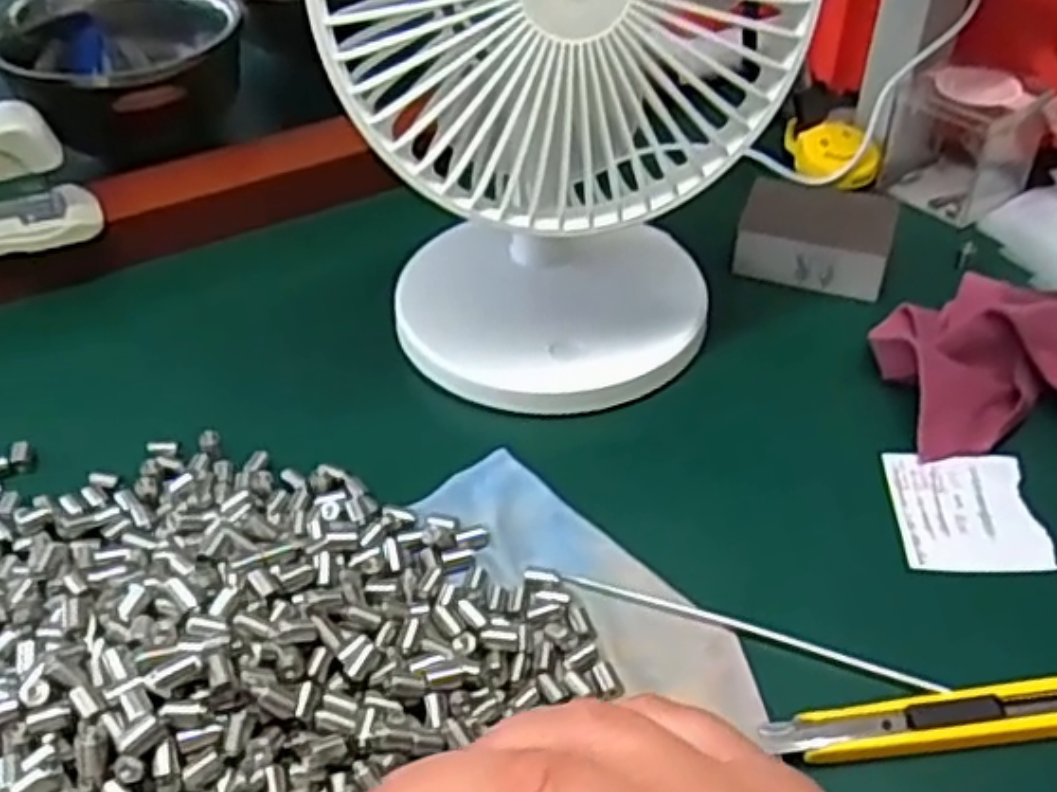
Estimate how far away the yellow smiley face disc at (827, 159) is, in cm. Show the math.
Edges: (784, 148), (881, 148)
Actual span ≈ 5.1 cm
Span in the image = 881 − 784 = 97 px
Focal length ≈ 1070 px
Depth = focal length × actual span ÷ span in the image = 1070 × 5.1 ÷ 97 = 56.3 cm
